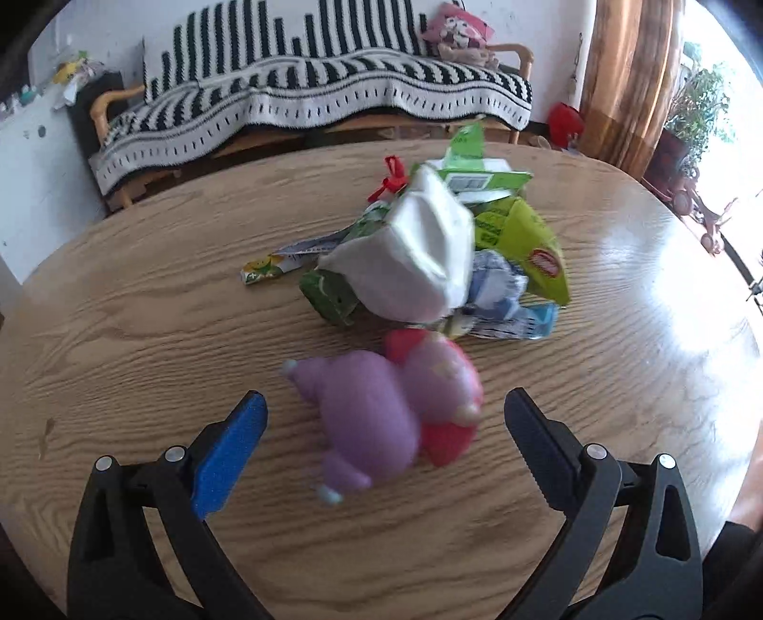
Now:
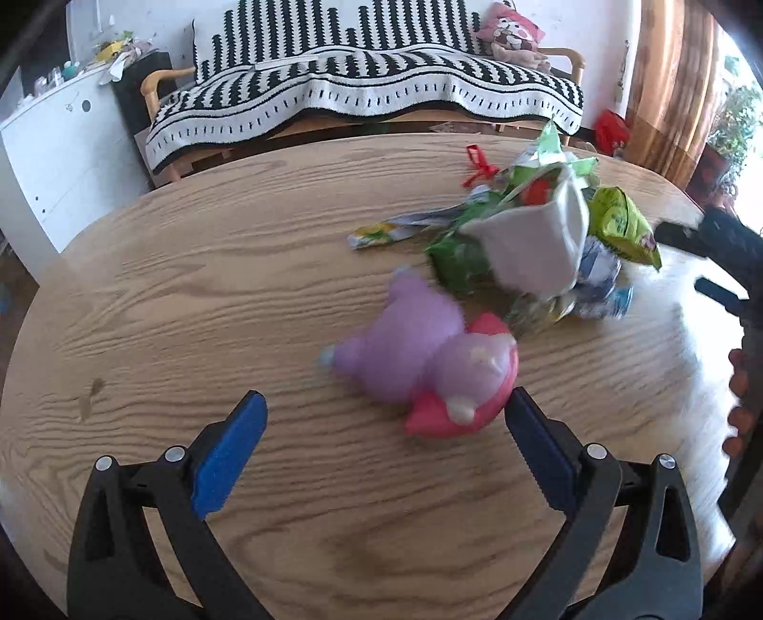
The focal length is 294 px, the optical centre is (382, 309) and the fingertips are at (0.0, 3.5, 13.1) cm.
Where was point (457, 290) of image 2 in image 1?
[336, 323]
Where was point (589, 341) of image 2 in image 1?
[517, 357]
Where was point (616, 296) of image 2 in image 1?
[530, 313]
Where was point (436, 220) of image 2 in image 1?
[325, 245]
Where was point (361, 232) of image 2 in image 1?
[249, 268]
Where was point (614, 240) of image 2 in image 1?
[515, 252]
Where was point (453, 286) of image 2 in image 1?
[331, 319]
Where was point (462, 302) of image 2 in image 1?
[349, 332]
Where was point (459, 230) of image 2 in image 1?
[319, 263]
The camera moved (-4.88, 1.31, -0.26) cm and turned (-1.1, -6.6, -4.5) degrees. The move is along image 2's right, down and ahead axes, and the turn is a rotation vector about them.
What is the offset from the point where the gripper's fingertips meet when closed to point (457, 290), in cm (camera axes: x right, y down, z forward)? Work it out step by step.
In image 1: (336, 323)
Lens distortion: small
With the camera's turn undone = (336, 323) rotated by (1.1, 6.6, 4.5) degrees = (369, 315)
Parallax in x = 369 - 457 = -88 px
Pixels from centre = 369 - 382 = -13 px
Depth = (focal length × move right - pixels from centre × move ahead) / parallax = (294 × (-4.88) - (-13) × (-0.26)) / (-88) = (-1434.72 - 3.38) / (-88) = -1438.1 / (-88) = 16.3 cm
Right of the camera = (x - centre x) × depth / focal length = (457 - 382) × 16.3 / 294 = 4.2 cm
Down from the camera = (y - centre y) × depth / focal length = (290 - 309) × 16.3 / 294 = -1.1 cm
Offset = (right, down, depth) - fingertips = (4.2, -1.1, 16.3) - (0.0, 3.5, 13.1) = (4.2, -4.6, 3.2) cm
Between the fingers? no
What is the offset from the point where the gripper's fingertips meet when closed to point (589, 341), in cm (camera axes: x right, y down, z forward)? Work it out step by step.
In image 1: (517, 357)
Lens distortion: too large to triangulate
Estimated depth ≈ 14.7 cm
Right of the camera ≈ 12.7 cm
Down from the camera ≈ 2.0 cm
Offset = (right, down, depth) - fingertips = (12.7, 2.0, 14.7) - (0.0, 3.5, 13.1) = (12.7, -1.5, 1.6) cm
Between the fingers? no
